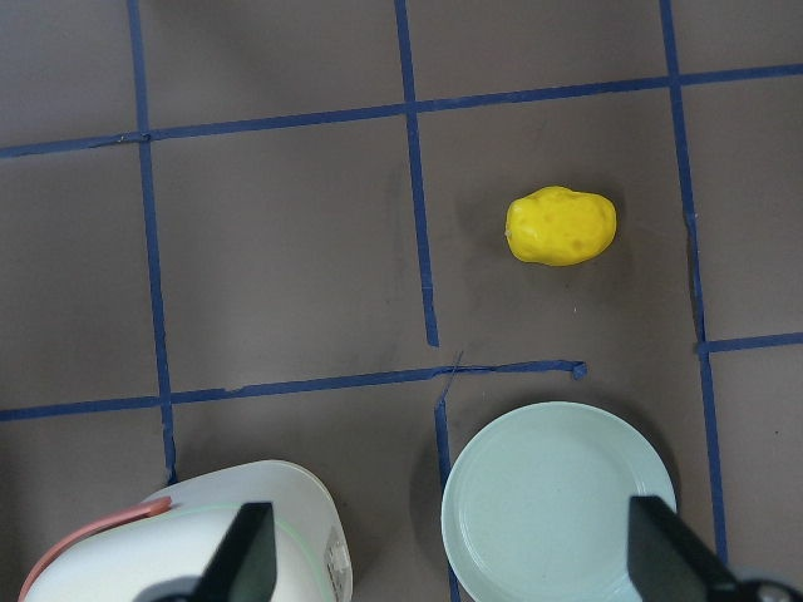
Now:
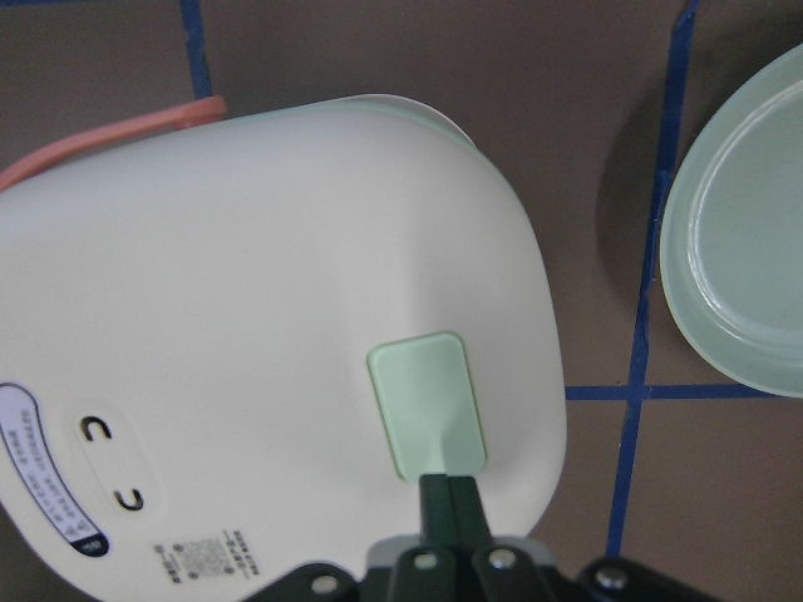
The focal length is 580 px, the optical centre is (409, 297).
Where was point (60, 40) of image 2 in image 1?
[90, 432]
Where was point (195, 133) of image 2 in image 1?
[155, 523]
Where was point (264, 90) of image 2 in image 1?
[206, 454]
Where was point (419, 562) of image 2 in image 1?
on the gripper
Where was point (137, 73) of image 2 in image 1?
[132, 448]
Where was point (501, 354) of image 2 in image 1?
out of view
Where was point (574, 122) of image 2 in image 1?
[388, 462]
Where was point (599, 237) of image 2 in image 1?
[415, 530]
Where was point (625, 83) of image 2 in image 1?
[413, 439]
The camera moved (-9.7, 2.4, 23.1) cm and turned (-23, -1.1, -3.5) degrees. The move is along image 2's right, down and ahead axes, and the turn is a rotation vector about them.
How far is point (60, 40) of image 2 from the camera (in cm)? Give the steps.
In image 1: (90, 432)
Lens distortion: small
Corrected for the turn = (90, 432) rotated by (23, 1.1, 3.5) degrees = (106, 177)
Disparity in y = 177 − 40 = 137 px
Pixels from centre = 177 − 297 = -120 px
Depth = (focal length × move down − pixels from centre × move ahead) ÷ disparity = (580 × 2.4 − (-120) × 23.1) ÷ 137 = (1392 − (-2772)) ÷ 137 = 4164 ÷ 137 = 30.4 cm
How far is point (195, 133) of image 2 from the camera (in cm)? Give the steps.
In image 1: (155, 523)
Lens distortion: small
Corrected for the turn = (155, 523) rotated by (23, 1.1, 3.5) degrees = (178, 265)
Disparity in y = 265 − 133 = 132 px
Pixels from centre = 265 − 297 = -32 px
Depth = (focal length × move down − pixels from centre × move ahead) ÷ disparity = (580 × 2.4 − (-32) × 23.1) ÷ 132 = (1392 − (-739.2)) ÷ 132 = 2131.2 ÷ 132 = 16.1 cm
